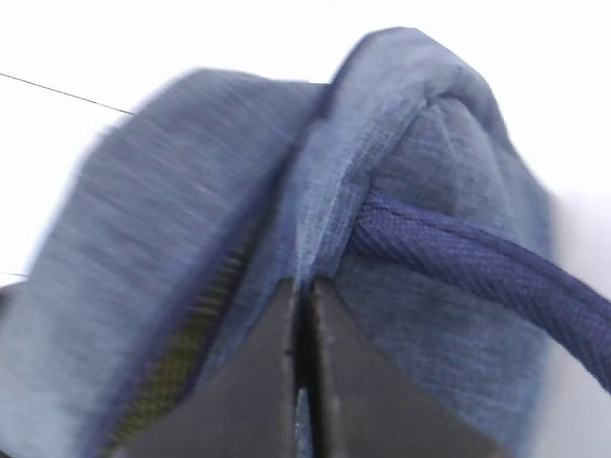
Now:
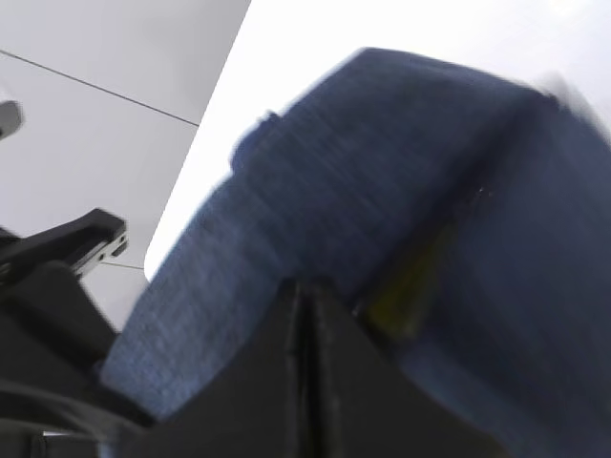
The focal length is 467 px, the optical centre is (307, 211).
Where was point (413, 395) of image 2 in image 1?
on the gripper
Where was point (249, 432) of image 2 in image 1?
on the gripper
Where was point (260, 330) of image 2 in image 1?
on the gripper
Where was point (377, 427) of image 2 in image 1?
on the gripper
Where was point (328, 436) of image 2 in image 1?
on the gripper
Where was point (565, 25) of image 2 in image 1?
out of view
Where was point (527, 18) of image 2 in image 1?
out of view
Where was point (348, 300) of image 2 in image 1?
moved
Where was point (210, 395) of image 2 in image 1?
on the gripper
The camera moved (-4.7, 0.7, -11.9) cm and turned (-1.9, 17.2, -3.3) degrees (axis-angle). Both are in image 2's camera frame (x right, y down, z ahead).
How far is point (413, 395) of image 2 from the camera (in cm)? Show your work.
Match in image 1: it moves with the camera, so can't triangulate
Estimated depth: about 7.0 cm
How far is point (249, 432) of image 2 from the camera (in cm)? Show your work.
Match in image 1: it moves with the camera, so can't triangulate
Estimated depth: about 6.1 cm
